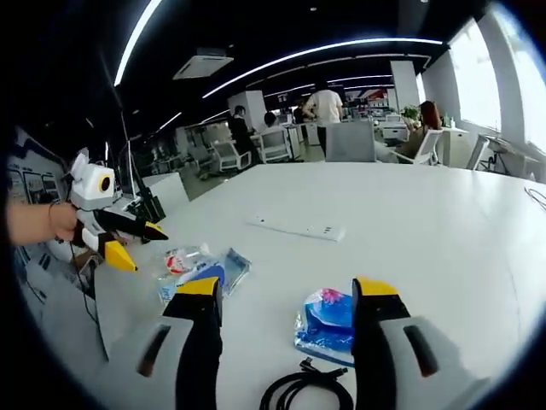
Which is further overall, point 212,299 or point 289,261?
point 289,261

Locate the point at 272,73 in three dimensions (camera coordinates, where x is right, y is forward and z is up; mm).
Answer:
(-315, 4714, 3989)

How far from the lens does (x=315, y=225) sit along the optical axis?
458 millimetres

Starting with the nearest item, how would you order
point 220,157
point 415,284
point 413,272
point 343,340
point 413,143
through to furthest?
point 343,340, point 415,284, point 413,272, point 413,143, point 220,157

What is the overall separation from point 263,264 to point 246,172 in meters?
0.82

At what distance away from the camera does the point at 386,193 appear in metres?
0.52

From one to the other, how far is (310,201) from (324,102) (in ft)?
7.55

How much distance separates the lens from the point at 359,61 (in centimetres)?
391.9

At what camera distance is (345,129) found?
4.811 ft

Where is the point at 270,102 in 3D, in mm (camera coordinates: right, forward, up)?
(-247, 3454, 2038)

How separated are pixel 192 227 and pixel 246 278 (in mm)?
355

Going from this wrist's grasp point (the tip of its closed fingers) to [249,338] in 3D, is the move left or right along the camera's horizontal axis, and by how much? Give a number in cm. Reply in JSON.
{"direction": "left", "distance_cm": 6.2}

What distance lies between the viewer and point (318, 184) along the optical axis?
2.330 feet

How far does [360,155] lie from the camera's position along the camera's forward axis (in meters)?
1.43

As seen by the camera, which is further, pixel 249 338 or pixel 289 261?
pixel 289 261

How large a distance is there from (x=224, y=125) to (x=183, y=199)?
13.605ft

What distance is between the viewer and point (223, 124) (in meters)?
5.35

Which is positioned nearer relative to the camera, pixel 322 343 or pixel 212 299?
pixel 212 299

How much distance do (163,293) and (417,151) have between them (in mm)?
1936

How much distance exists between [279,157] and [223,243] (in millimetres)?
2664

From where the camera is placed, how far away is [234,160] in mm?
3162

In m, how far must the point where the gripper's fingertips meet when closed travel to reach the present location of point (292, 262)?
0.24

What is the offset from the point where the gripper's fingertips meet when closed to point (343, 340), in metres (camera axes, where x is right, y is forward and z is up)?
(0.070, 0.047, -0.134)

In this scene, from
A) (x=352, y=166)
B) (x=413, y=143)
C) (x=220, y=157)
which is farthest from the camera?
(x=220, y=157)

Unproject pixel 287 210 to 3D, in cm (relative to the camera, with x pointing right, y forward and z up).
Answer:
(1.7, 56.3, -3.7)

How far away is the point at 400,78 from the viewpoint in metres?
3.58

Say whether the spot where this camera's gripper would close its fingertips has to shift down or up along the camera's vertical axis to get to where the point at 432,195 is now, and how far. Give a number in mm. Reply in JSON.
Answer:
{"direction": "up", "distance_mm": 67}
